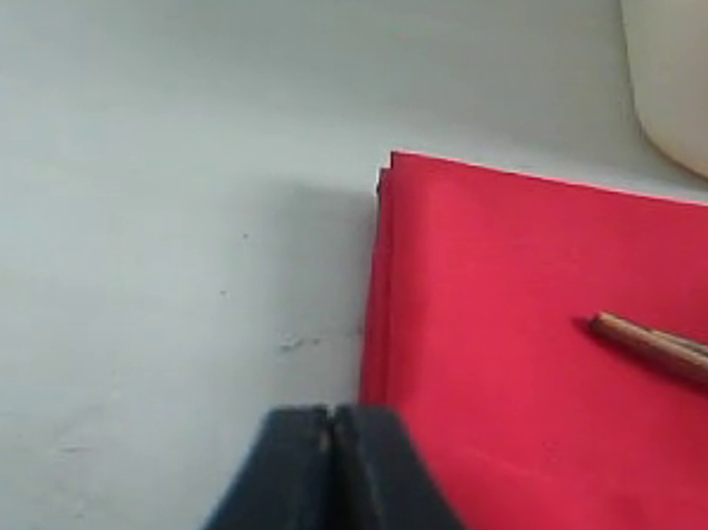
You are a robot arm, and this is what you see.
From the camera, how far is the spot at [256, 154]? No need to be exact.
19 inches
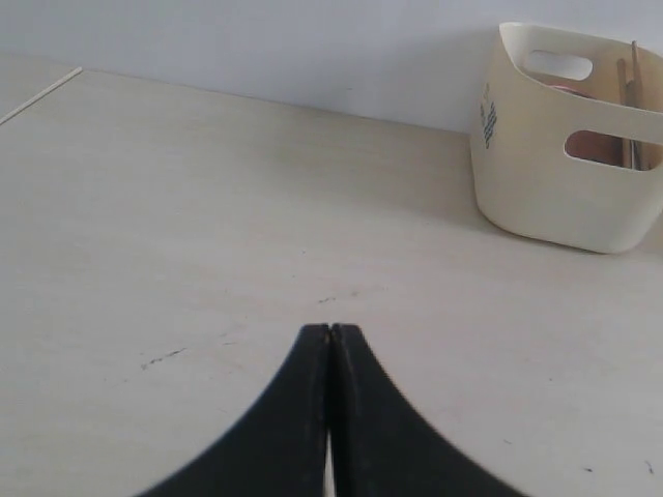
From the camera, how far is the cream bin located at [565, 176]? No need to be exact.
17 inches
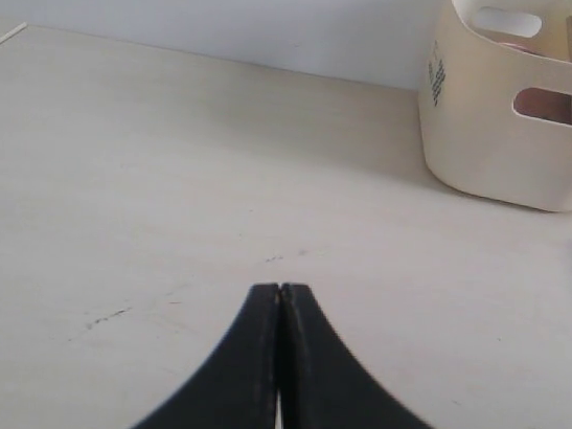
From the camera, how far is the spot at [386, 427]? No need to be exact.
3 inches
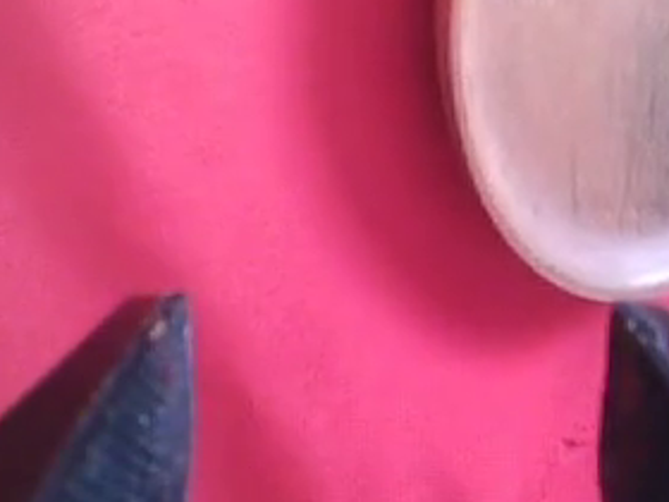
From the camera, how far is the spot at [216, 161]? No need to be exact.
8 inches
